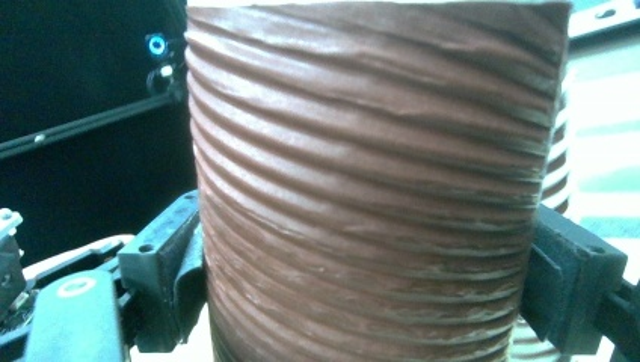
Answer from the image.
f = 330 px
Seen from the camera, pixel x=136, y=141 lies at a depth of 1.190 m.
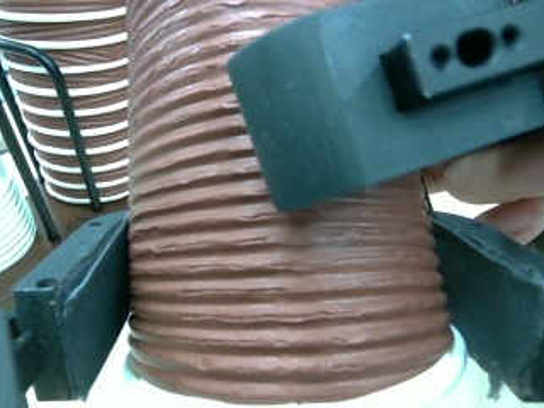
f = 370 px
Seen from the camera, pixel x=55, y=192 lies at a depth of 0.266 m.
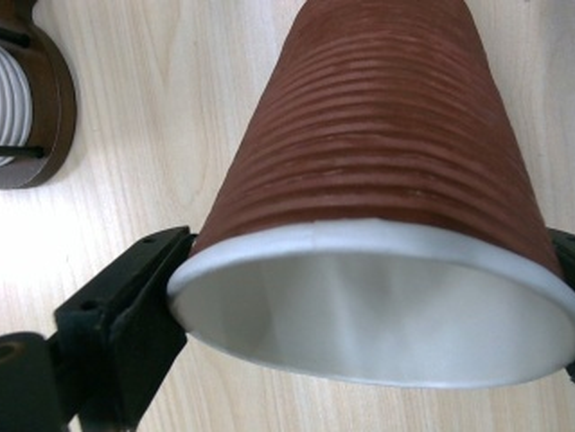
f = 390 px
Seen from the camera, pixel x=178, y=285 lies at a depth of 0.072 m.
